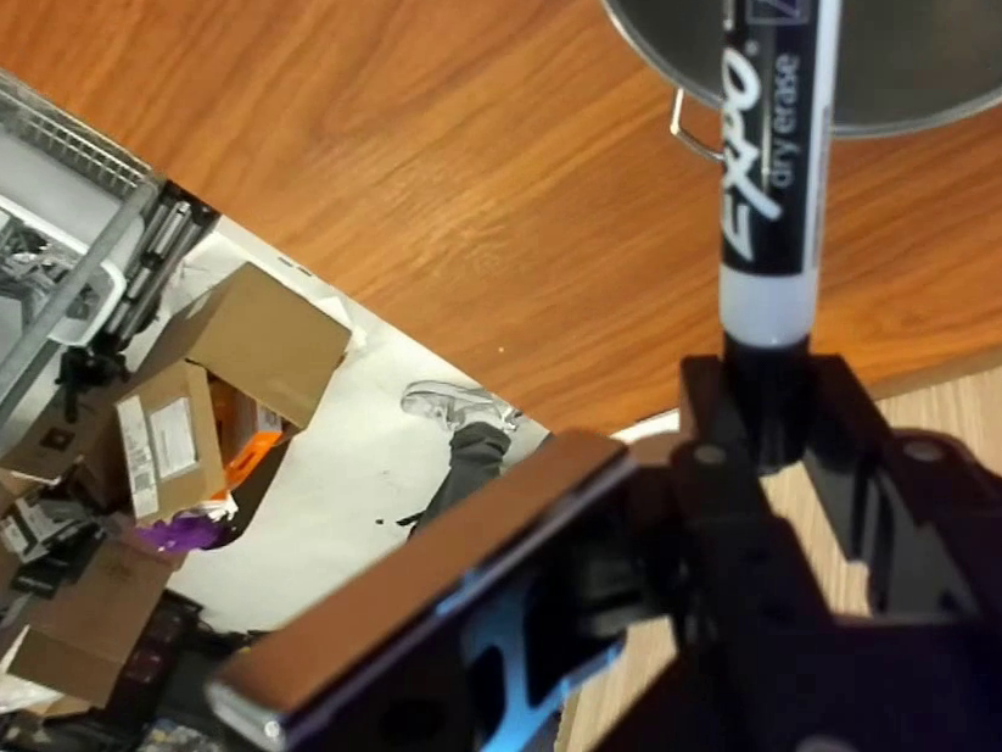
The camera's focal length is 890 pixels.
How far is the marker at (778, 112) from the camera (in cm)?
13.2
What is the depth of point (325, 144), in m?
0.309
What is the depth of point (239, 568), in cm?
297.2
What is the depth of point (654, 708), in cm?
8.8
